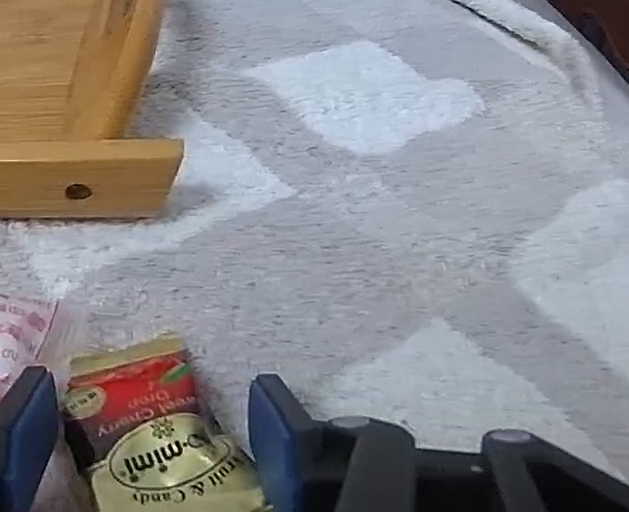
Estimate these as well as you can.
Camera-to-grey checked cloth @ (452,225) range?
Approx. 248 mm
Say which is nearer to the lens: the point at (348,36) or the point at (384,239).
The point at (384,239)
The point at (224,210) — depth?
Approx. 236 mm
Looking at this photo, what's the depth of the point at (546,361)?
Approx. 212 mm
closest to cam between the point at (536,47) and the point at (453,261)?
The point at (453,261)
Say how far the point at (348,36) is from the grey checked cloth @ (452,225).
Approx. 152 mm
